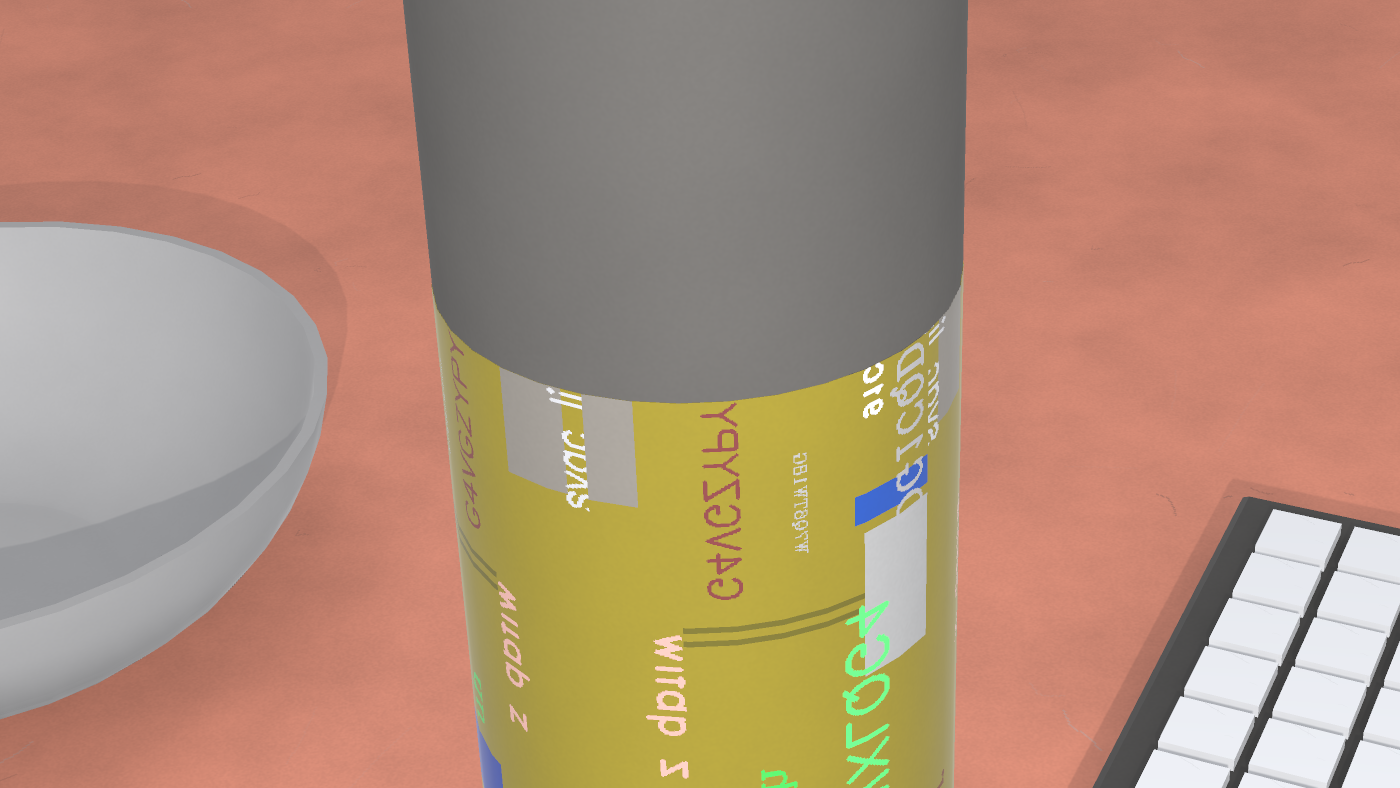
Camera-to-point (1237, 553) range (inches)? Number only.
23.7

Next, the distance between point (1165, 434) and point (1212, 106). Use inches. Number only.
7.8

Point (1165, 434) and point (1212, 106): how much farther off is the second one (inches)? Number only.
6.4

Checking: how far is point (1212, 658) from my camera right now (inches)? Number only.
22.2

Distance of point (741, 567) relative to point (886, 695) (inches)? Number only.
1.7

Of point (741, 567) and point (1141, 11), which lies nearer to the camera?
point (741, 567)

